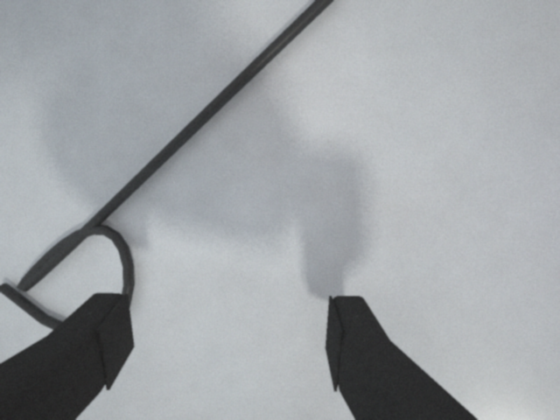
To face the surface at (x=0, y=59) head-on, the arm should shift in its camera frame up.
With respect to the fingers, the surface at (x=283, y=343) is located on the right.
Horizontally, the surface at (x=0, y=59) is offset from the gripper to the left.
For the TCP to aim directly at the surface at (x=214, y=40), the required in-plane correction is one centimetre to the left and eight centimetres up.
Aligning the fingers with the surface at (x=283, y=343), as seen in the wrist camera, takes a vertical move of two centimetres down.
